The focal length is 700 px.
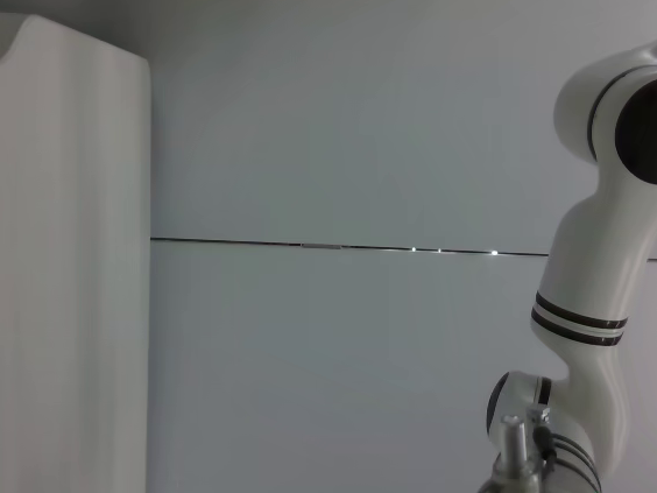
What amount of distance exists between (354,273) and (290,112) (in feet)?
0.63

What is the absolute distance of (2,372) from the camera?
345 millimetres

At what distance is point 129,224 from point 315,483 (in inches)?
15.75

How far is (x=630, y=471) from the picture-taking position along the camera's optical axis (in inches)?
34.21

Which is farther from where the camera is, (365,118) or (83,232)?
(365,118)

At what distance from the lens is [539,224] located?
0.80m

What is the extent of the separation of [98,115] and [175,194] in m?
0.26

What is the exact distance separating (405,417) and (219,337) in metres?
0.24

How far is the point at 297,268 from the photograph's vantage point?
31.42 inches

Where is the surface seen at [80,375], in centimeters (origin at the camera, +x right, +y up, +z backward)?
(-16.3, -8.5, -47.1)

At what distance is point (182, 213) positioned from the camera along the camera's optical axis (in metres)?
0.77

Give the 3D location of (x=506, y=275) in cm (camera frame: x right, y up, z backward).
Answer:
(20.6, -3.4, -81.6)

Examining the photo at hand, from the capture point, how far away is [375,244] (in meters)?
0.79

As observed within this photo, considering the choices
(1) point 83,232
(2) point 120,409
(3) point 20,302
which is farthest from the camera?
(2) point 120,409

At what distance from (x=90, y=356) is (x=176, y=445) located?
1.178 ft

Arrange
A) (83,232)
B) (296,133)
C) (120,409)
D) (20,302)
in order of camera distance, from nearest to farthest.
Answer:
1. (20,302)
2. (83,232)
3. (120,409)
4. (296,133)

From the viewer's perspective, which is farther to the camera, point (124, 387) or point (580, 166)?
point (580, 166)

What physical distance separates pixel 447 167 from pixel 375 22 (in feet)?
0.56

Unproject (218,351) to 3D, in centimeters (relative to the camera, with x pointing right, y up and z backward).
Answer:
(-12.6, -12.0, -80.7)

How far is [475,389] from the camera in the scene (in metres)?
0.84

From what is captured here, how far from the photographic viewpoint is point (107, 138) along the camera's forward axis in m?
0.52

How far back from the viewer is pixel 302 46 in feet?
2.44

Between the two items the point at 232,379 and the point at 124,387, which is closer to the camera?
the point at 124,387
